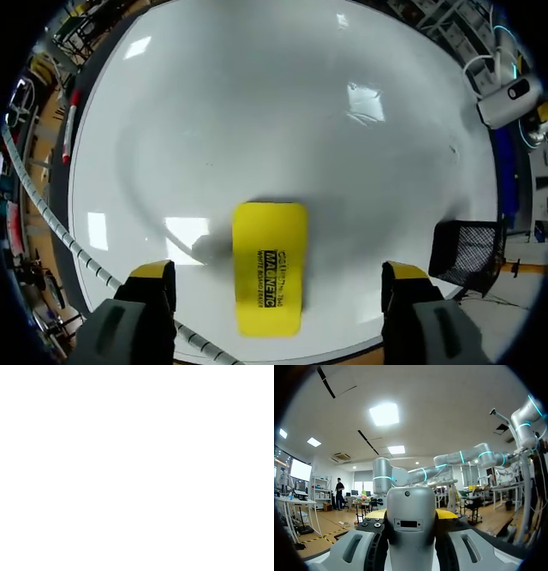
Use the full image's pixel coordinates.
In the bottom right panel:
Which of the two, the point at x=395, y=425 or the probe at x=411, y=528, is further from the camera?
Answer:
The point at x=395, y=425
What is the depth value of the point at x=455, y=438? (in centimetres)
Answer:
About 277.3 centimetres
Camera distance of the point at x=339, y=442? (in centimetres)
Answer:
About 221.0 centimetres
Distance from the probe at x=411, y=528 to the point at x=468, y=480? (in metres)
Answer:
About 5.156 metres
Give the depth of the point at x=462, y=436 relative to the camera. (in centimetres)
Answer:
About 262.5 centimetres
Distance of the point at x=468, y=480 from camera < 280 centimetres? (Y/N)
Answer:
N
